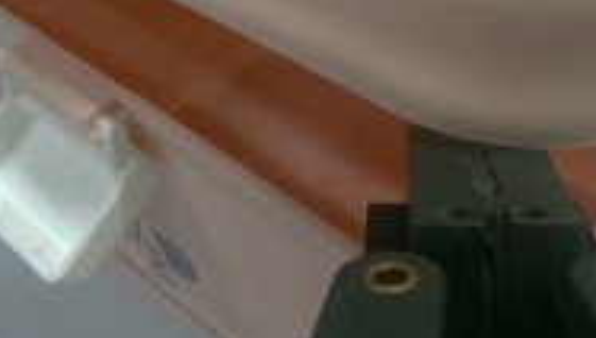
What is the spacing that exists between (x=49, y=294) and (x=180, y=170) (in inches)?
5.81

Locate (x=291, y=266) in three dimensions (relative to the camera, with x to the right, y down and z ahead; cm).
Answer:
(-0.1, 1.7, 12.4)

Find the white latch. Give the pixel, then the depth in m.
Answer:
(49,180), 0.162 m

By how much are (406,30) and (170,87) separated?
0.076 meters

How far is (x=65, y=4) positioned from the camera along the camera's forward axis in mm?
170

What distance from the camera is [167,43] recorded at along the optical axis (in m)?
0.156

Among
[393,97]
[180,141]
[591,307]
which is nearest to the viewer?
[591,307]

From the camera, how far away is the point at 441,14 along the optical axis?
0.243 feet

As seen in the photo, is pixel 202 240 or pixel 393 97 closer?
pixel 393 97

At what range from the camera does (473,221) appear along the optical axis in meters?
0.074

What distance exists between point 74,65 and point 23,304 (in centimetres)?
14.4

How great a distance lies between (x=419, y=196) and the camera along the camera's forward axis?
8.0cm

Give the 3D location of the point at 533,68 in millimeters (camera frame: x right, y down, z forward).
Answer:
(26, -11, 73)

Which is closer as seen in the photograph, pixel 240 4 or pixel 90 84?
pixel 240 4

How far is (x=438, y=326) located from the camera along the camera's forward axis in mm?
62

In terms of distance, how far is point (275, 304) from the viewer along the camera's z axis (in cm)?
15.6

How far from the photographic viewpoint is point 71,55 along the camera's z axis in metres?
0.156

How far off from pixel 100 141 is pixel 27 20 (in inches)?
1.67
